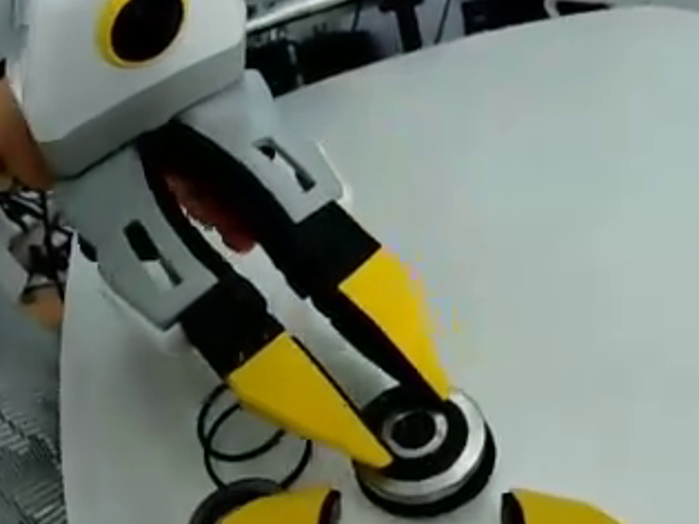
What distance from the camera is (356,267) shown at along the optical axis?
13.8 centimetres

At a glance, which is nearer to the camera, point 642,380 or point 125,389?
point 642,380

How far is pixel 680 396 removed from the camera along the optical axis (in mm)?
129

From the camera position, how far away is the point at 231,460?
16.0 centimetres

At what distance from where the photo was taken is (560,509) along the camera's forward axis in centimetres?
8.2

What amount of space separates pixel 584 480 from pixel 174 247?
5.54 inches

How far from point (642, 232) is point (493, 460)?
0.487ft

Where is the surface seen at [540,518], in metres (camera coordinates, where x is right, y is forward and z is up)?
(0.038, 0.081, -0.054)

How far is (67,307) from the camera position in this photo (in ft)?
0.936

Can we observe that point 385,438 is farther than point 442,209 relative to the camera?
No

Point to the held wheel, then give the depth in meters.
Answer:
[433, 456], 0.123 meters

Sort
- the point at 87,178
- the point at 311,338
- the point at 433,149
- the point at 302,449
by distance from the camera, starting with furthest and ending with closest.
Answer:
the point at 433,149 → the point at 311,338 → the point at 302,449 → the point at 87,178

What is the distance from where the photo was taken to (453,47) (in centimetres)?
60.8

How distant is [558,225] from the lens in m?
0.224

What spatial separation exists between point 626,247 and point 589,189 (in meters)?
0.058

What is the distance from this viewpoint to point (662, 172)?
0.241 meters

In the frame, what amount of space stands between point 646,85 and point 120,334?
1.584 feet

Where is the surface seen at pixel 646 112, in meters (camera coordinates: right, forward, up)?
(0.240, 0.315, 0.125)
